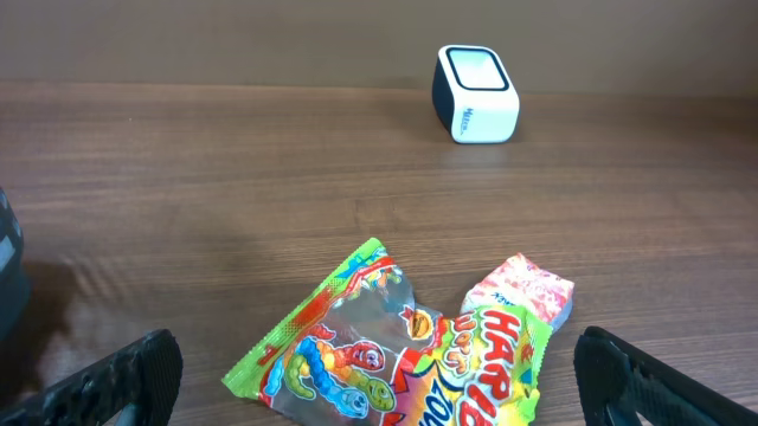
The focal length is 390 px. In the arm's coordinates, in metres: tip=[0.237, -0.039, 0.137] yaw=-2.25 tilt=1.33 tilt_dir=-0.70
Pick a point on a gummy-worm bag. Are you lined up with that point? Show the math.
Gummy-worm bag: pixel (338, 355)
Going straight down, the gripper lands: below the image
Offset right in the image ≈ -0.012 m
Offset up in the image ≈ 0.059 m
Image right, in the arm's axes = (cos(yaw), sin(yaw)) = (cos(-2.25), sin(-2.25)) = (-0.628, -0.778)
Image up, in the arm's axes = (-sin(yaw), cos(yaw)) = (0.778, -0.628)
Move = offset right × image right + offset up × image up = -0.012 × (-0.628, -0.778) + 0.059 × (0.778, -0.628) = (0.053, -0.028) m
Target = tip + move = (0.237, -0.039) + (0.053, -0.028) = (0.290, -0.067) m
Length of the move = √(0.053² + (-0.028)²) = 0.060 m
Lined up (within 0.02 m)? 0.060 ≥ 0.02, so no
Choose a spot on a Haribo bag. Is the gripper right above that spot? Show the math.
Haribo bag: pixel (492, 367)
Going straight down, the gripper lands: below the image
Offset right in the image ≈ 0.070 m
Offset up in the image ≈ 0.052 m
Image right, in the arm's axes = (cos(yaw), sin(yaw)) = (cos(-2.25), sin(-2.25)) = (-0.628, -0.778)
Image up, in the arm's axes = (-sin(yaw), cos(yaw)) = (0.778, -0.628)
Move = offset right × image right + offset up × image up = 0.070 × (-0.628, -0.778) + 0.052 × (0.778, -0.628) = (-0.004, -0.087) m
Target = tip + move = (0.237, -0.039) + (-0.004, -0.087) = (0.233, -0.126) m
Length of the move = √((-0.004)² + (-0.087)²) = 0.087 m
Lined up (within 0.02 m)? 0.087 ≥ 0.02, so no
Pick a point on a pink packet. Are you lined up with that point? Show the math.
Pink packet: pixel (521, 290)
Going straight down, the gripper lands: below the image
Offset right in the image ≈ 0.114 m
Offset up in the image ≈ 0.126 m
Image right, in the arm's axes = (cos(yaw), sin(yaw)) = (cos(-2.25), sin(-2.25)) = (-0.628, -0.778)
Image up, in the arm's axes = (-sin(yaw), cos(yaw)) = (0.778, -0.628)
Move = offset right × image right + offset up × image up = 0.114 × (-0.628, -0.778) + 0.126 × (0.778, -0.628) = (0.026, -0.168) m
Target = tip + move = (0.237, -0.039) + (0.026, -0.168) = (0.263, -0.207) m
Length of the move = √(0.026² + (-0.168)²) = 0.170 m
Lined up (within 0.02 m)? 0.170 ≥ 0.02, so no
